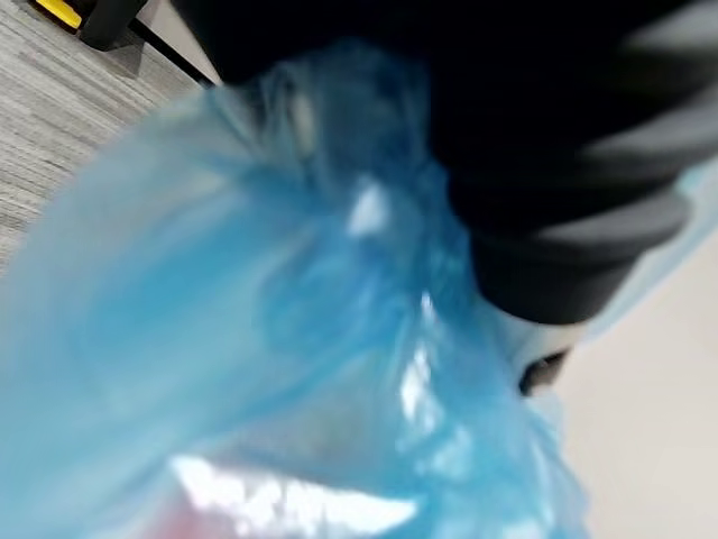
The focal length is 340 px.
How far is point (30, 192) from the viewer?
2.108ft

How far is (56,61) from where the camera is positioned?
0.84 m

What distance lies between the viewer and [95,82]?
3.024 feet

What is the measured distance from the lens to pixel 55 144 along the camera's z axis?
2.432 feet

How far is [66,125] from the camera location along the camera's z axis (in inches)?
30.96

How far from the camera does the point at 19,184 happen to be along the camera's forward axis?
2.069 ft

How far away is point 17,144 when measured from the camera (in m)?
0.67

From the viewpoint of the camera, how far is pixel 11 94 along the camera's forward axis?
0.70 metres

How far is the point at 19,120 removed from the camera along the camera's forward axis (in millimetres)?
696
